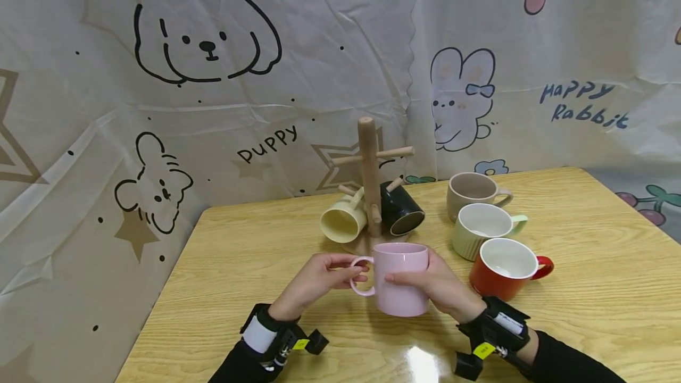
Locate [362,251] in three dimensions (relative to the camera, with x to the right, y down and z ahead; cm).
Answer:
(3.2, 13.6, 54.1)

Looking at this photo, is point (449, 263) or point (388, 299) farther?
point (449, 263)

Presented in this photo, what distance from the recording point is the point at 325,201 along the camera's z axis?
69.6 centimetres

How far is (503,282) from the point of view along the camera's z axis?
434 mm

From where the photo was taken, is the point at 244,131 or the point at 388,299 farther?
the point at 244,131

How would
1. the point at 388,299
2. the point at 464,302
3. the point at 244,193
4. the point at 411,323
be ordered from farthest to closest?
the point at 244,193
the point at 411,323
the point at 388,299
the point at 464,302

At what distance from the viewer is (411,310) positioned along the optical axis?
365mm

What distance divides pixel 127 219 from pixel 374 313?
487 mm

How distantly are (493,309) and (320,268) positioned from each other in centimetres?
22.3

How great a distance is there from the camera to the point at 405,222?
509 mm

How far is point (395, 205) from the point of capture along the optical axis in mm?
489

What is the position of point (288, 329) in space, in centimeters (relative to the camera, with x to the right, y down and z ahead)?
(-7.3, 19.4, 33.6)

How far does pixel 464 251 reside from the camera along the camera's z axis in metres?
0.501

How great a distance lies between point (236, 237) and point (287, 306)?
13.53 inches

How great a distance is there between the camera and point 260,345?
1.053 feet

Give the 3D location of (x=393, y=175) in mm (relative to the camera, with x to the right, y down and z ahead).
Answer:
(120, -47, 673)

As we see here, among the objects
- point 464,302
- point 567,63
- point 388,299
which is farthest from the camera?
point 567,63

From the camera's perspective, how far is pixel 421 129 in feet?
1.910

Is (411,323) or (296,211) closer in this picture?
(411,323)

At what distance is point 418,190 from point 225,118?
484mm

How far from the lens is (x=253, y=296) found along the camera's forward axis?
502 millimetres

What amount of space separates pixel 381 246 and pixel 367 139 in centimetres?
17.6

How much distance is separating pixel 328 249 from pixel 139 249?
0.356 metres
